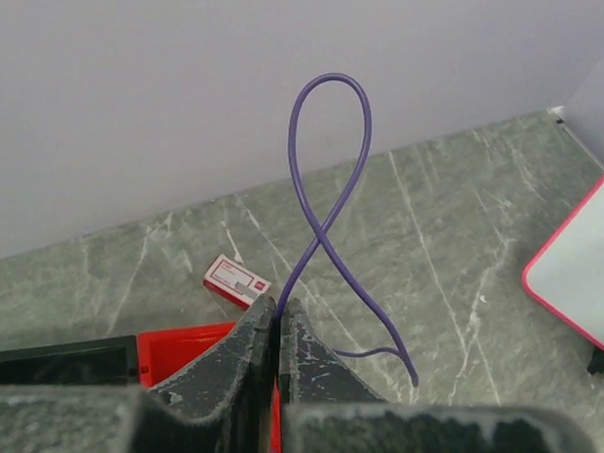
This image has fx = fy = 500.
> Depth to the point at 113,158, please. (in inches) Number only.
20.3
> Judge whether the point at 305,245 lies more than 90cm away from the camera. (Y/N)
N
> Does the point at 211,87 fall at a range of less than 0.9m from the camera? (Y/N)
Y
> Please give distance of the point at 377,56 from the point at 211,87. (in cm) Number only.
19.6
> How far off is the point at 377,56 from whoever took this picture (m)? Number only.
0.573
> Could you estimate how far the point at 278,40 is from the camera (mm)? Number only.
493
